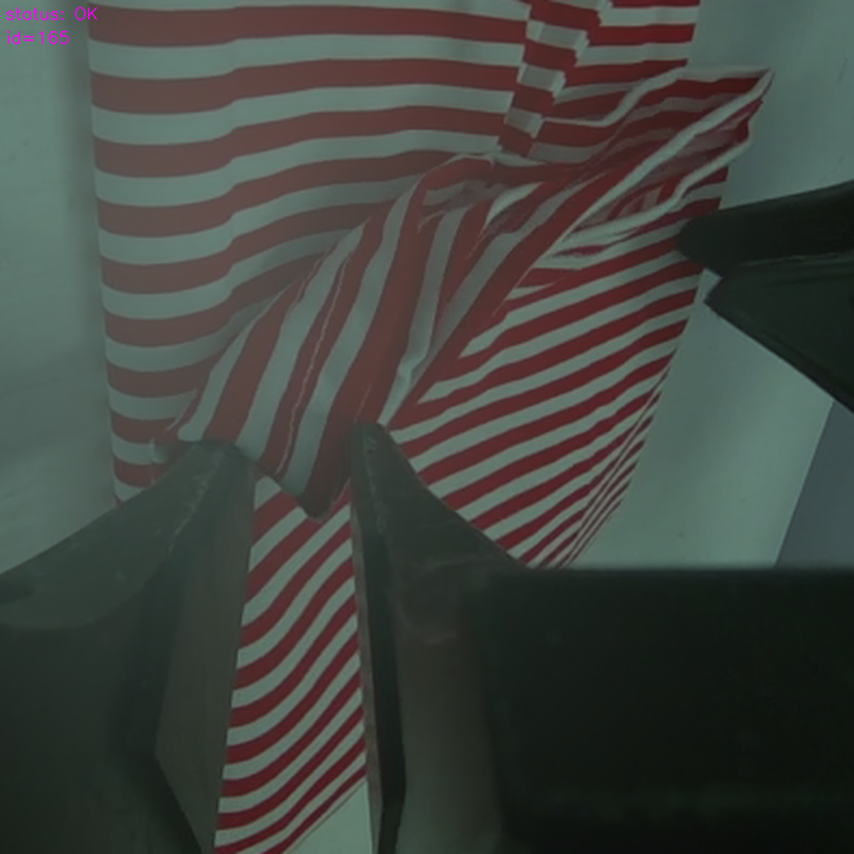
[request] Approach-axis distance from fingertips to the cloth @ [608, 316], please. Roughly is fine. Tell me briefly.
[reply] 8 cm forward.
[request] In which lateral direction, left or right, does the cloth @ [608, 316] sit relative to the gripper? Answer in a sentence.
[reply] It's right for the cloth @ [608, 316].
